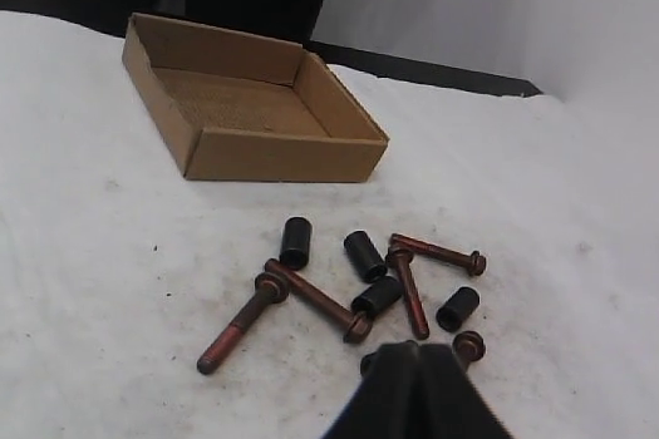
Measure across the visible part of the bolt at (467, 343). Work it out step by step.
Real span ≈ 1.9 cm
Opposite edges: (460, 332), (478, 360)
Span in pixels = √((478 − 460)² + (360 − 332)²) = 33 px
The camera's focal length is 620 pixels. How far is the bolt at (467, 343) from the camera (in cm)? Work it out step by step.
Depth = focal length × real span / span in pixels = 620 × 1.9 / 33 = 35.7 cm
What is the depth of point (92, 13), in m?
0.535
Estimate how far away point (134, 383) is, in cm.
26.9
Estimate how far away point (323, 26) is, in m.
1.443
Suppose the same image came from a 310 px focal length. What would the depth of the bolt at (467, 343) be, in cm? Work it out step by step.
Depth = focal length × real span / span in pixels = 310 × 1.9 / 33 = 17.8 cm
